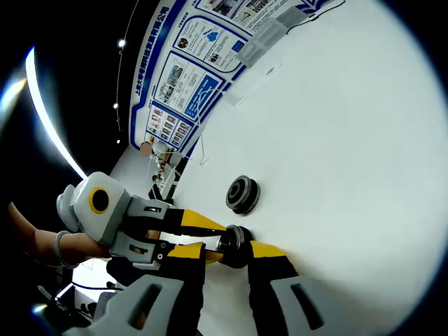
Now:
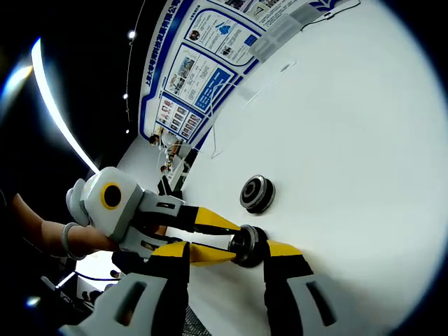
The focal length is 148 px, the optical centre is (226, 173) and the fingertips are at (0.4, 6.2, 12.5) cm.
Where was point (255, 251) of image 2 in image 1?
[241, 251]
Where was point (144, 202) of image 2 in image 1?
[132, 207]
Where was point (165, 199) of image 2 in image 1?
[152, 203]
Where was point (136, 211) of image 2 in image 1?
[124, 215]
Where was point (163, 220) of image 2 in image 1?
[150, 223]
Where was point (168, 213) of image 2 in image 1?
[155, 216]
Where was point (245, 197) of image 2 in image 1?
[230, 197]
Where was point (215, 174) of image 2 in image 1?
[204, 179]
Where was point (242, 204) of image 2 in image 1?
[228, 205]
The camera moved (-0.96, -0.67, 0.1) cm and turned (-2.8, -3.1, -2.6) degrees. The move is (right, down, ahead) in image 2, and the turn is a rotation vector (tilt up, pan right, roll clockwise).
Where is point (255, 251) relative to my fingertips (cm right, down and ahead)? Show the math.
In image 1: (241, 251)
Lens distortion: too large to triangulate
Depth by eye ≈ 11.5 cm
Right of the camera ≈ 2.5 cm
Down from the camera ≈ 6.8 cm
From the fingertips = (right, down, depth) - fingertips = (2.5, 6.8, 11.5) - (0.4, 6.2, 12.5) = (2.1, 0.6, -1.0) cm
Would closing now pinch that exact spot? maybe
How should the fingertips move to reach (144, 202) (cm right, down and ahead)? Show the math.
In image 1: (132, 207)
Lens distortion: too large to triangulate
Depth by eye ≈ 15.9 cm
Right of the camera ≈ -10.1 cm
Down from the camera ≈ 3.6 cm
From the fingertips = (right, down, depth) - fingertips = (-10.1, 3.6, 15.9) - (0.4, 6.2, 12.5) = (-10.5, -2.6, 3.4) cm
Would closing now pinch that exact spot? no
